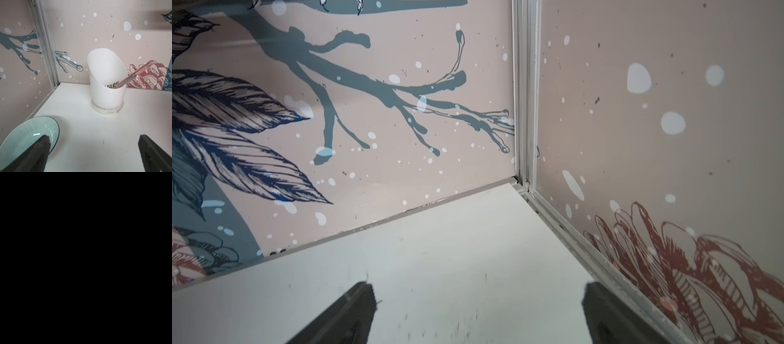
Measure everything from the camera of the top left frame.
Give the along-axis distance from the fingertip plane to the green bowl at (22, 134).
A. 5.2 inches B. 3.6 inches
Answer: B
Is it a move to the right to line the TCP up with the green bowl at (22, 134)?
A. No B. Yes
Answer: A
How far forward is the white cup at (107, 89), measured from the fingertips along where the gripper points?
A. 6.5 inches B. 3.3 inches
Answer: A
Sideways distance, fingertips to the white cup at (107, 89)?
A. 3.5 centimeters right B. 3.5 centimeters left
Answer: A
